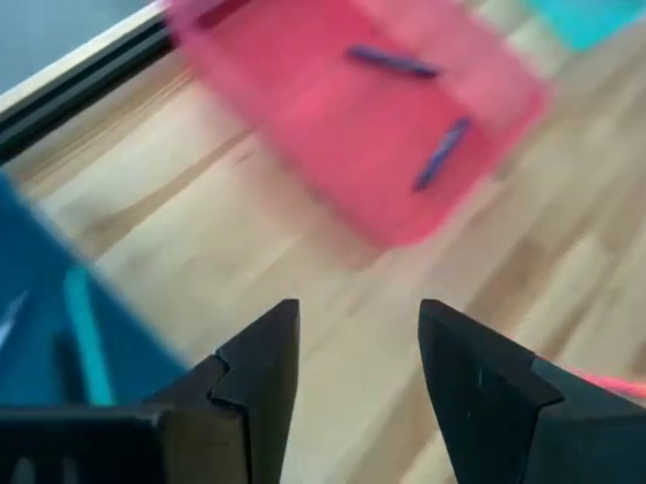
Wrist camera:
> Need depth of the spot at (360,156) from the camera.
Depth: 14.7 in.
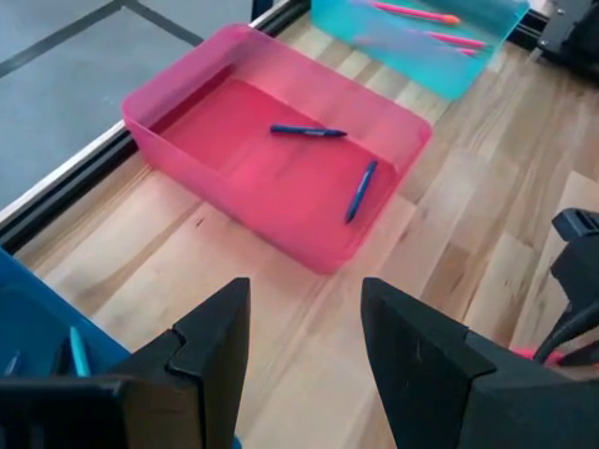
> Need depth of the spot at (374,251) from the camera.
Depth: 16.1 in.
